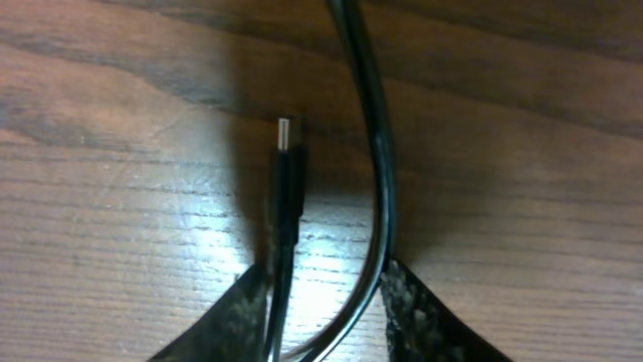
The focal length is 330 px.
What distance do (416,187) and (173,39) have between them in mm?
65

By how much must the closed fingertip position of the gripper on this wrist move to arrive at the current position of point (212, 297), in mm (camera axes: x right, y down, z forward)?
(-32, 1, 4)

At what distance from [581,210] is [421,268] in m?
0.044

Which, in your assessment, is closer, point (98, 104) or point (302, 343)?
point (98, 104)

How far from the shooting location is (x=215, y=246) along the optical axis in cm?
9.1

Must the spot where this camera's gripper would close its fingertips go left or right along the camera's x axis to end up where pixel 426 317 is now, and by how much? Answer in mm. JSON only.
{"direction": "right", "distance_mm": 24}

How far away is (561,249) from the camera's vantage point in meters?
0.089

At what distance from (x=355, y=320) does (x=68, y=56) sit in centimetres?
10.0

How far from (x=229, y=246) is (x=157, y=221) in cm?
2.0

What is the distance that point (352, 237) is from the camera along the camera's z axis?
3.48 inches

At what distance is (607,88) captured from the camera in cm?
7.1

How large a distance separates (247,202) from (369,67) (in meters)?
0.044

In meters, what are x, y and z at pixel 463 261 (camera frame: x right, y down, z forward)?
(0.041, 0.023, 0.091)

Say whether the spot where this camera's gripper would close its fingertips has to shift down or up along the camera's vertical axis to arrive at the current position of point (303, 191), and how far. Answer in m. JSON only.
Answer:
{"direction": "up", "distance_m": 0.032}

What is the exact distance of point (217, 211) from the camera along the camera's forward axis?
0.086 metres

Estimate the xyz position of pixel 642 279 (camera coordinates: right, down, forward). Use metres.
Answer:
(0.092, 0.028, 0.092)

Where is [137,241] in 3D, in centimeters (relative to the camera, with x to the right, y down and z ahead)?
(-5.1, 1.7, 9.1)

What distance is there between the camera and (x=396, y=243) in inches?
3.48

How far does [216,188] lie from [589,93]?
90 mm

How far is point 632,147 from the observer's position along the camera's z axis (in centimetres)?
7.7

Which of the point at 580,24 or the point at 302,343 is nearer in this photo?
the point at 580,24

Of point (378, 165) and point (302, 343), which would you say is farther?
point (302, 343)

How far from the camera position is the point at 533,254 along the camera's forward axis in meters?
0.090

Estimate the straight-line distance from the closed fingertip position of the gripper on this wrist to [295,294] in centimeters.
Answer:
0.7

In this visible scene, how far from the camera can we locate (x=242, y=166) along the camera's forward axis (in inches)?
3.18
